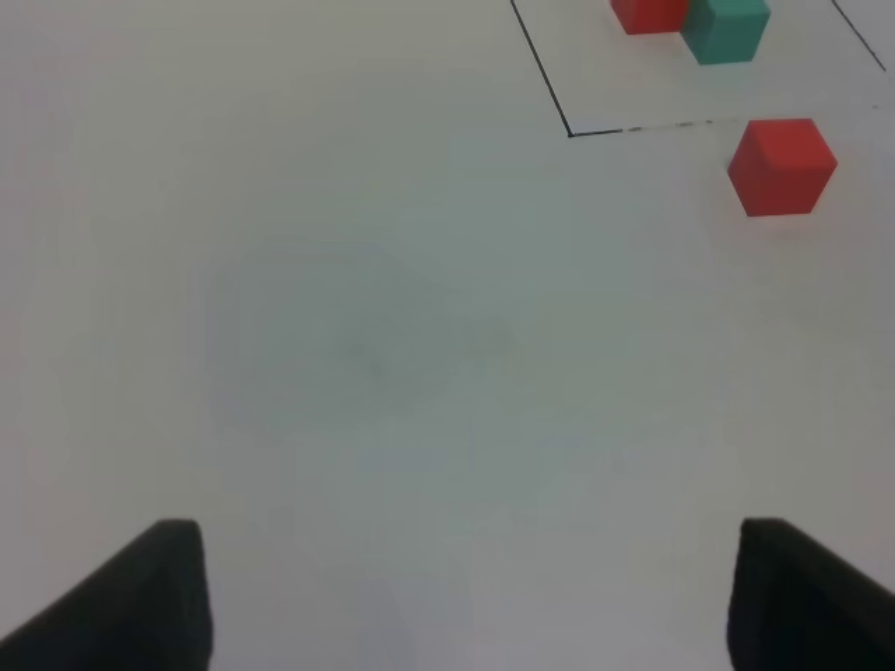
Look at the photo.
Q1. I need the width of the red cube.
(A) 5.9 cm (B) 1.2 cm (C) 2.7 cm
A1. A

